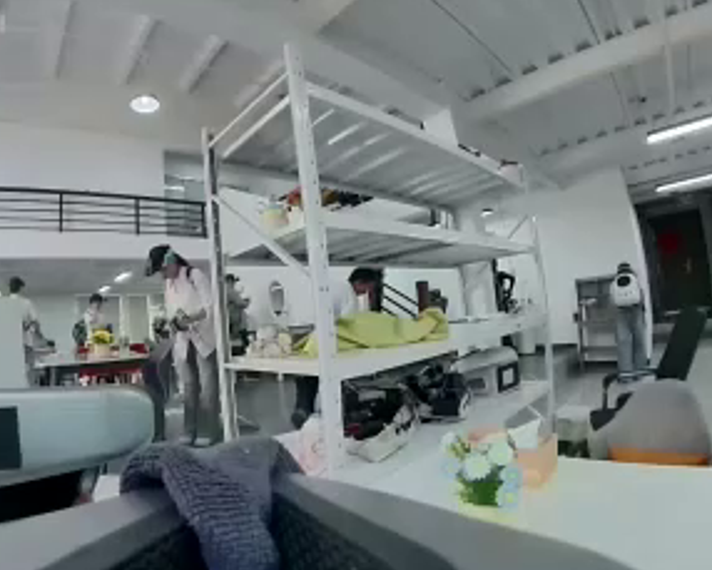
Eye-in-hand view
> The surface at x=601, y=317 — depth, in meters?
approx. 5.168 meters
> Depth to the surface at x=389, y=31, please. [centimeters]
approx. 226.1 centimeters
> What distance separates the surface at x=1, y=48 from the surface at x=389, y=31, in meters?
approx. 5.947 meters
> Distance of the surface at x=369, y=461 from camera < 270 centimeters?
yes
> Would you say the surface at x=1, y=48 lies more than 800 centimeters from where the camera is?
no
